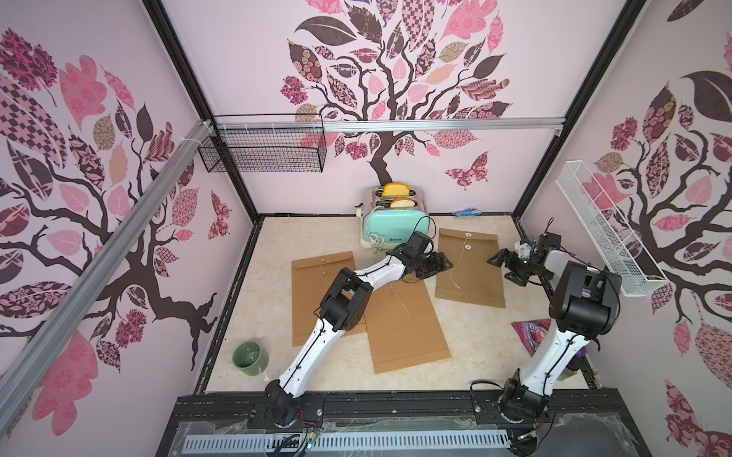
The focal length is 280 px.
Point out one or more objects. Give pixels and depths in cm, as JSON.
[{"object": "yellow bread slice", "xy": [390, 189], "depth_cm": 104.4}]
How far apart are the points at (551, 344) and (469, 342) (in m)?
0.319
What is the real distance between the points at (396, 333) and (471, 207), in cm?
67.9
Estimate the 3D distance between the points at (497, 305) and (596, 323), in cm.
43.0
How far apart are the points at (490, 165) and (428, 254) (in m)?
0.473
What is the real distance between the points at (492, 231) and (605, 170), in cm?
44.4
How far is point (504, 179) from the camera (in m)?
1.144
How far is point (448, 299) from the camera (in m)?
0.974
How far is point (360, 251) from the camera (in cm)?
110.5
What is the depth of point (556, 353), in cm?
58.5
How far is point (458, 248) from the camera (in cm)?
111.8
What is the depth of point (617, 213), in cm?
76.8
